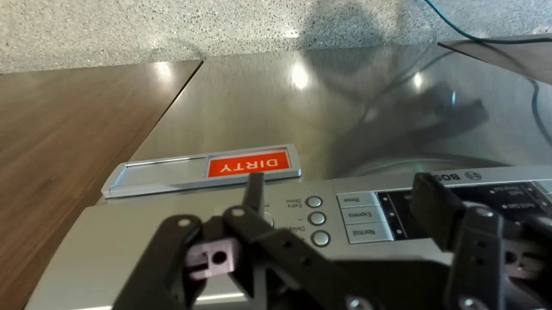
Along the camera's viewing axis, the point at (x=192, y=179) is 28 cm out.
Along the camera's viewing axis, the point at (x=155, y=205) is 25 cm out.
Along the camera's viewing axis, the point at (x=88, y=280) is 20 cm out.
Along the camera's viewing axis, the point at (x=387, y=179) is 25 cm out.
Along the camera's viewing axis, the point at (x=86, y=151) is 38 cm out.
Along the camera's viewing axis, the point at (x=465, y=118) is 40 cm out.
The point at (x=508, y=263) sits 11 cm from the camera.
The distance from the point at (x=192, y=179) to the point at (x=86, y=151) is 19 cm.
